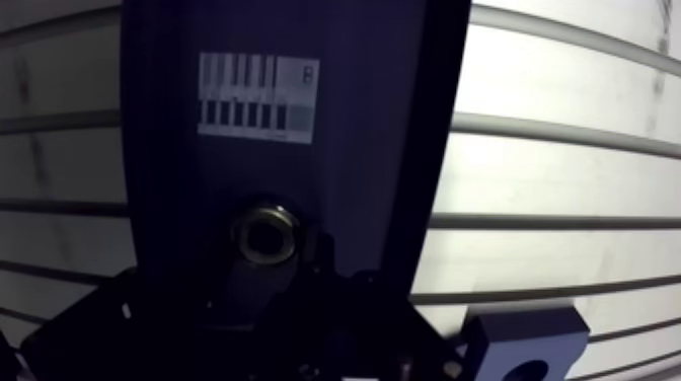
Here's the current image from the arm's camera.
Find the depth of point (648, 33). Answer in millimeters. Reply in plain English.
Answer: It's 142 mm away.
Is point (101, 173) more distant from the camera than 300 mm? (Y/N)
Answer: N
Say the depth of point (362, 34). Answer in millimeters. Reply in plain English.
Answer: That's 145 mm.
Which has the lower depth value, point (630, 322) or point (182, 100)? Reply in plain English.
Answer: point (182, 100)
